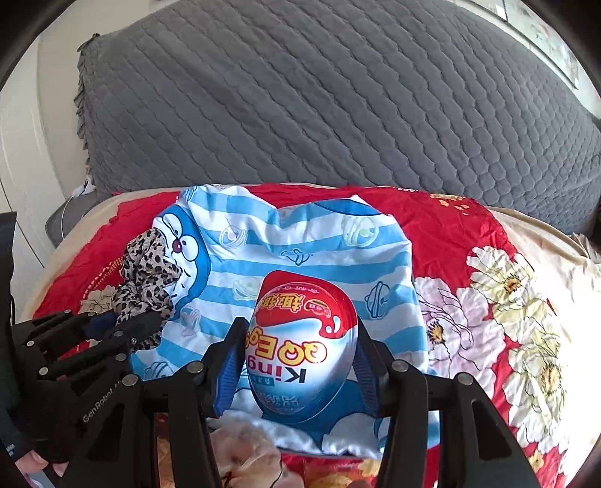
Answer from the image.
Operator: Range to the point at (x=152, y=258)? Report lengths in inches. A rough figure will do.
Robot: 6 inches
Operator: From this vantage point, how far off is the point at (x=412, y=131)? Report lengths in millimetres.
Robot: 389 millimetres
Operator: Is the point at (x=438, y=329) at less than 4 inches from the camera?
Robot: No
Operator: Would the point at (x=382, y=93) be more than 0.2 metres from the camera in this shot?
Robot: Yes
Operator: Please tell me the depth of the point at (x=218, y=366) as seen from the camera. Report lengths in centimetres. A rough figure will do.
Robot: 7 centimetres
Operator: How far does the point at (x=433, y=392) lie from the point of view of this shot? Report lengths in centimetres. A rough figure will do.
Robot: 6 centimetres
